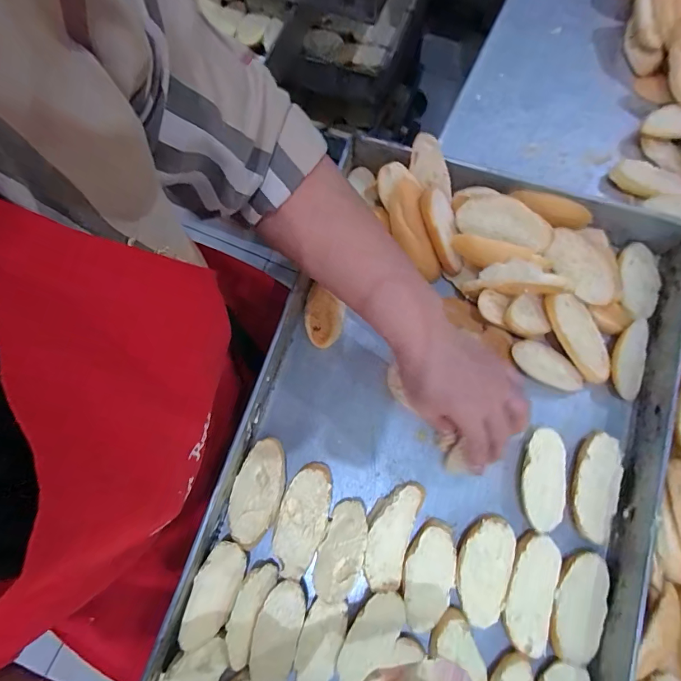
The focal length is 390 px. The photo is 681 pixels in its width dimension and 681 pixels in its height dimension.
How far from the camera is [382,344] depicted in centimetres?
41.2

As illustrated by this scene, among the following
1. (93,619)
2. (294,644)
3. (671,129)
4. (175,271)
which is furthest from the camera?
(671,129)

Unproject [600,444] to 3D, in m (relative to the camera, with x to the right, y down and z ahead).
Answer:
(0.245, 0.101, 0.359)

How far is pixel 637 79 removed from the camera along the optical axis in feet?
1.72

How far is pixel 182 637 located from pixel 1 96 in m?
0.37

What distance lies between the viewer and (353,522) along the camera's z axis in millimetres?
338

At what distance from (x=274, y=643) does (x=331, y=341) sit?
280 millimetres

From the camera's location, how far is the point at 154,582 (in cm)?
36.1

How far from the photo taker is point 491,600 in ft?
1.03

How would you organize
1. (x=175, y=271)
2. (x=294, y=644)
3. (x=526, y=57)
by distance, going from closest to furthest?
(x=175, y=271), (x=294, y=644), (x=526, y=57)

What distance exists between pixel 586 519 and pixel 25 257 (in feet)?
1.42

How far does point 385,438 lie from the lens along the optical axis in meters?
0.38

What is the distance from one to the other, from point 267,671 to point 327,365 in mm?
279

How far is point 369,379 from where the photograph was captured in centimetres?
39.9

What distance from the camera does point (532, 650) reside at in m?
0.30

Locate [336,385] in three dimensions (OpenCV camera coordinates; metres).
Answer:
(-0.004, 0.049, 0.400)

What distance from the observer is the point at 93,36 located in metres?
0.16

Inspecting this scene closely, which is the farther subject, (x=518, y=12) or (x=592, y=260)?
(x=518, y=12)

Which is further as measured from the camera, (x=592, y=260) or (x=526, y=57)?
(x=526, y=57)

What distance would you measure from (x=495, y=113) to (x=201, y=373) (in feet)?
1.62

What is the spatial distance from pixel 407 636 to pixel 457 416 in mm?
200

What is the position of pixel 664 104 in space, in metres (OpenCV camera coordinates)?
(0.390, -0.278, 0.505)

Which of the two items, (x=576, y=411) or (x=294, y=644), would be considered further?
(x=576, y=411)
